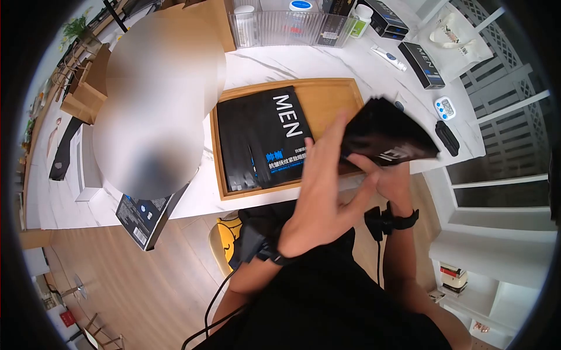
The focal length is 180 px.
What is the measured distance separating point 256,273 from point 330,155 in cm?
23.3

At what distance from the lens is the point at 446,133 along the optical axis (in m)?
0.328

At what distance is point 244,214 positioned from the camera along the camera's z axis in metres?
0.550

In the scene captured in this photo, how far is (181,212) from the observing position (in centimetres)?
27.6

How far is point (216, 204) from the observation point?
0.283m

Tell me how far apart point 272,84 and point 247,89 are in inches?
1.76

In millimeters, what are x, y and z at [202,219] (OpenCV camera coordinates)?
(-567, 255, 1059)

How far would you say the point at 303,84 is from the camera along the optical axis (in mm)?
293

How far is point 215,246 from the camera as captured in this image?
575 millimetres

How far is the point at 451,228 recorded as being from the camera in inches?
45.01

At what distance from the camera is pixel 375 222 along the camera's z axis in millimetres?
284

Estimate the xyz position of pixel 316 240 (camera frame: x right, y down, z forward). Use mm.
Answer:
(33, 74, 212)

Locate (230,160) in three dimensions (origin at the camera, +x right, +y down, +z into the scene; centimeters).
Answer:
(-9.3, -3.1, 27.2)

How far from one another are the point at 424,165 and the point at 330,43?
14.17 inches

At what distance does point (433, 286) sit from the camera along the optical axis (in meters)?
1.024

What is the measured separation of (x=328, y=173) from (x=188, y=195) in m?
0.240
